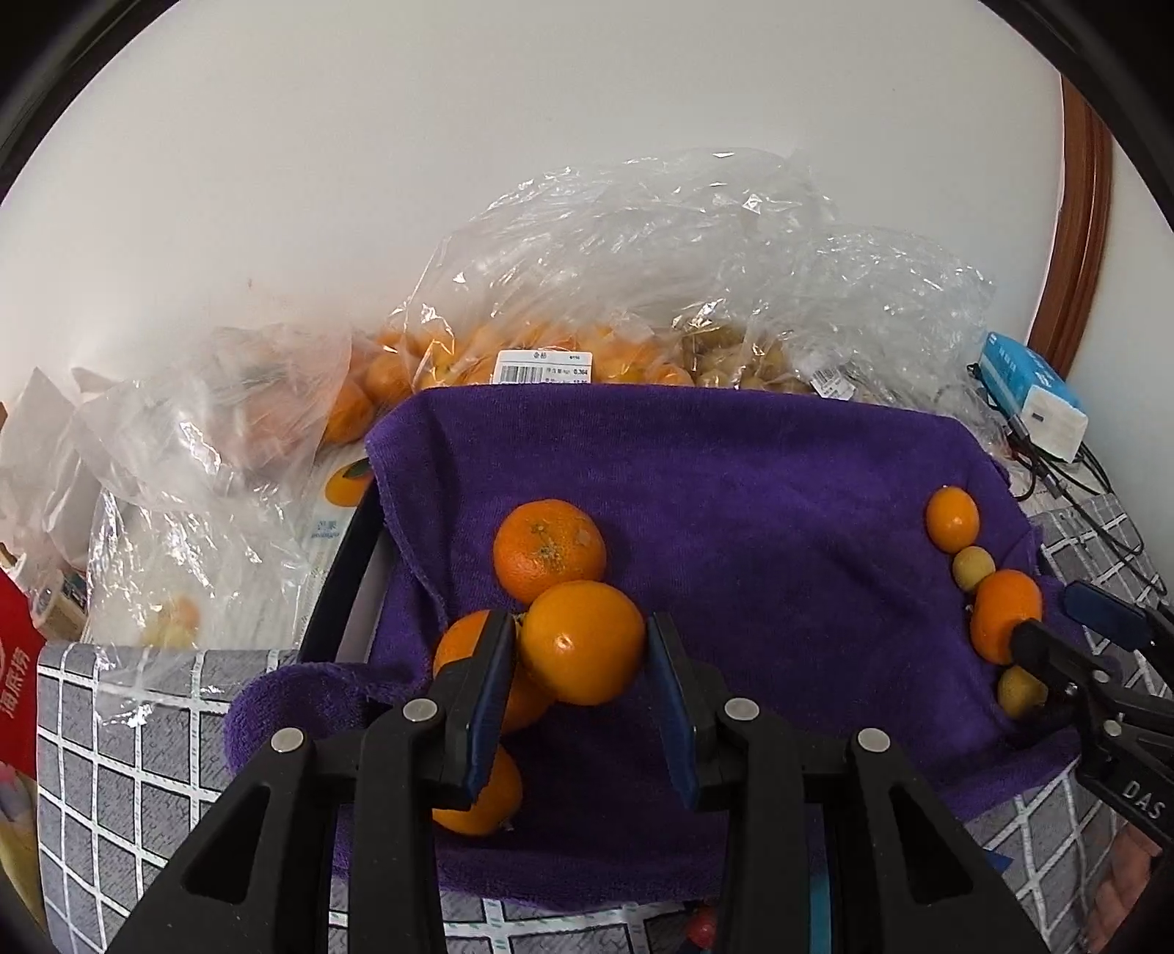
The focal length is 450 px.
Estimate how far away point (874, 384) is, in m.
0.232
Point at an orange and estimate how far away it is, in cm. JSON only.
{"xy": [580, 643], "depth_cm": 10.0}
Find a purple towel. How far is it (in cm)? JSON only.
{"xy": [764, 518], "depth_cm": 19.4}
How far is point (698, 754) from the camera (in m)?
0.068
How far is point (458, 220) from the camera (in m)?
0.265
